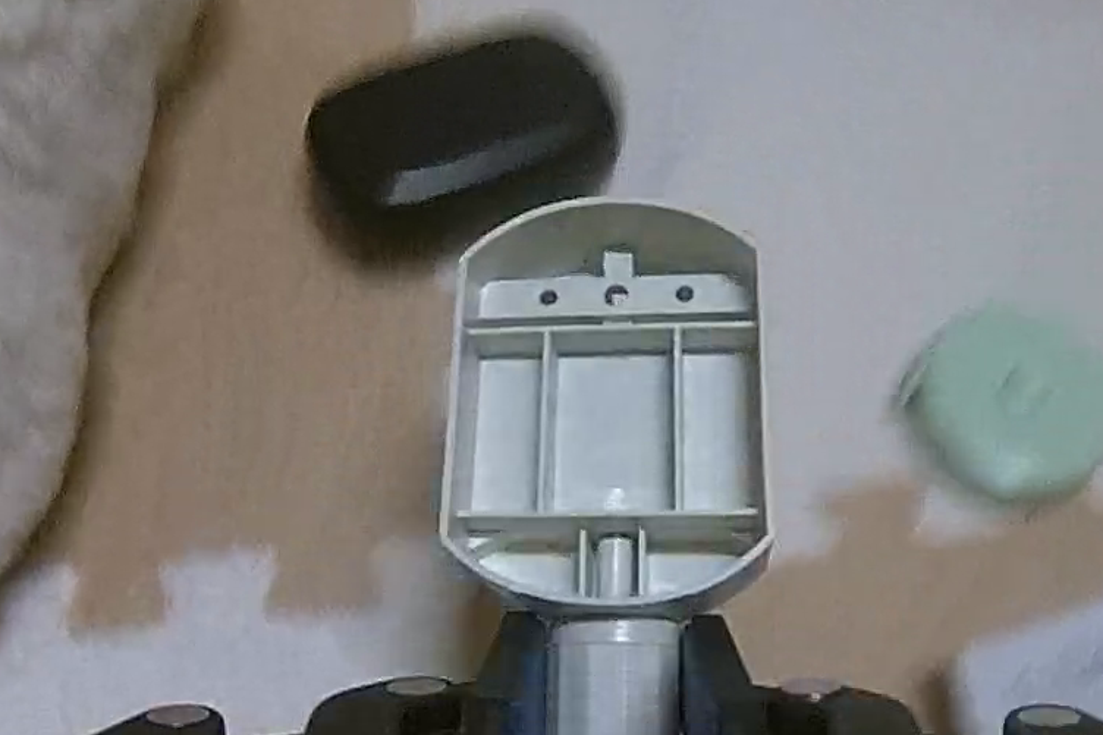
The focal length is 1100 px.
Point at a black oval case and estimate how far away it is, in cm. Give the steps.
Pixel: (465, 145)
Opposite edges: (313, 194), (610, 89)
Span in pixels = sqrt((610 - 313)**2 + (194 - 89)**2) = 315 px
Actual span ~ 7.7 cm
Distance from the camera = focal length * actual span / span in pixels = 1100 * 7.7 / 315 = 26.9 cm
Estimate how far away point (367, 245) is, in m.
0.267
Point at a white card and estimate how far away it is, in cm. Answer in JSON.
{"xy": [1089, 659], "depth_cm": 19.2}
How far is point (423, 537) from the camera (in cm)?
23.4
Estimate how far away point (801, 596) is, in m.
0.232
